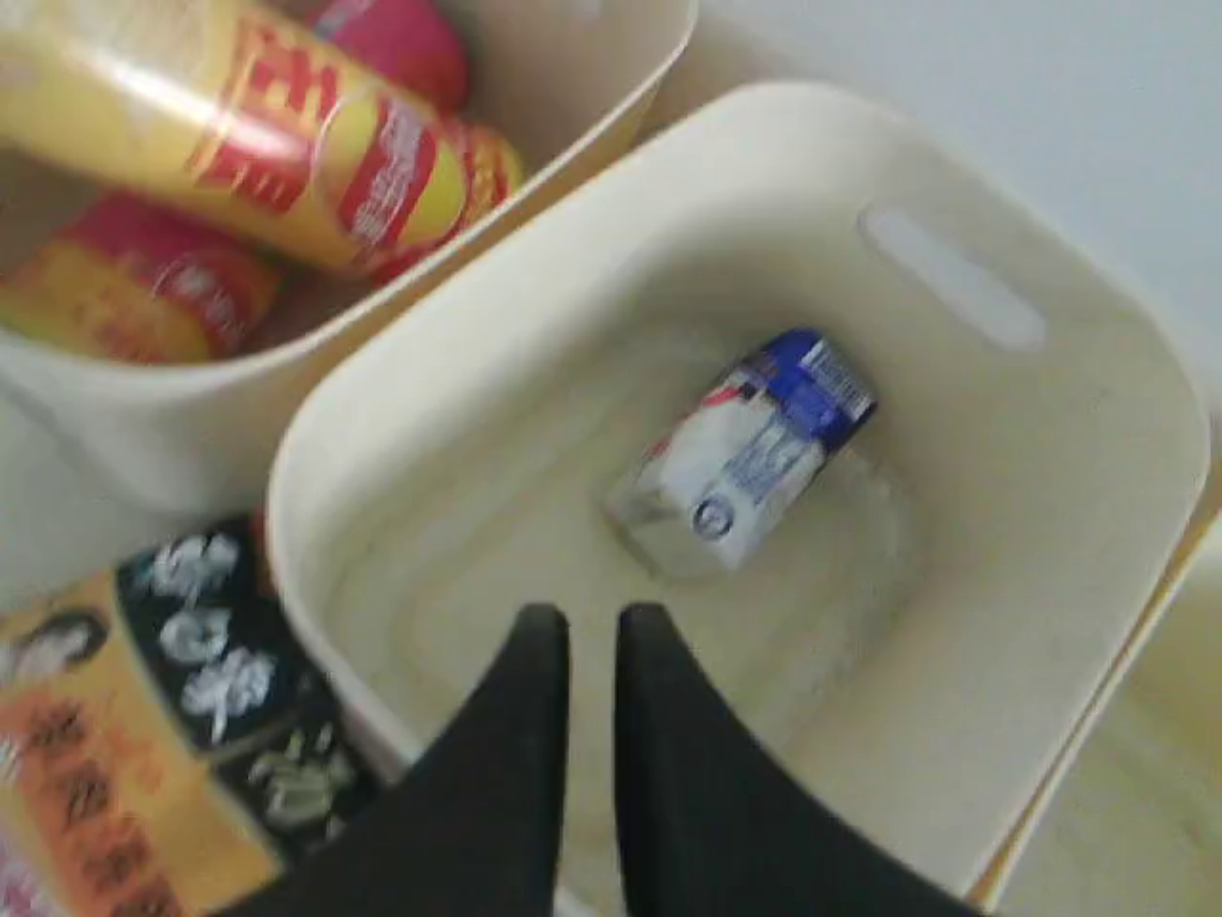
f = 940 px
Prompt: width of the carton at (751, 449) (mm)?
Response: 47 millimetres

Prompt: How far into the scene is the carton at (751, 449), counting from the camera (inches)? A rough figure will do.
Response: 13 inches

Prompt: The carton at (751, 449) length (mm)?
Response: 108 millimetres

